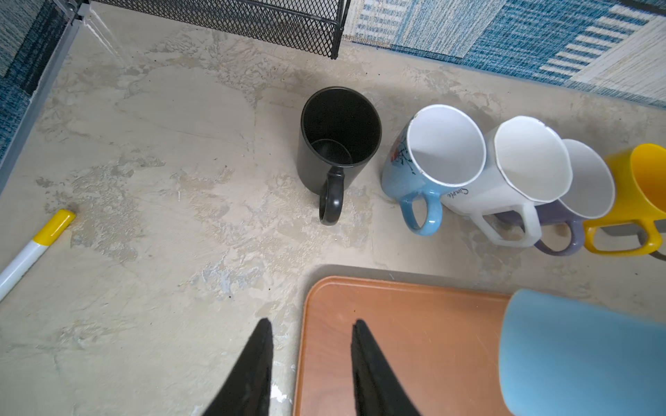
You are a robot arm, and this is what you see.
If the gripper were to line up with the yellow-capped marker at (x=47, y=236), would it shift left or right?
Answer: left
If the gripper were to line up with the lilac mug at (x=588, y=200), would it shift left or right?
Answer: right
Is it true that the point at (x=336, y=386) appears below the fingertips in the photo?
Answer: yes
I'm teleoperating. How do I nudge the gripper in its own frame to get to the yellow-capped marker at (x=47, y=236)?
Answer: 0.283 m to the left, 0.053 m down, 0.145 m forward
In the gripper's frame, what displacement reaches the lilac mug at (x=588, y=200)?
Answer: 0.320 m to the right, 0.035 m down, 0.180 m forward
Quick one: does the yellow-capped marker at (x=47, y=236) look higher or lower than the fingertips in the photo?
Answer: higher
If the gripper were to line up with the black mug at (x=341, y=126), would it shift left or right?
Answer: right
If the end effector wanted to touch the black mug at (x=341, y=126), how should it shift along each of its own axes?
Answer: 0.030 m to the right, 0.036 m up, 0.233 m forward
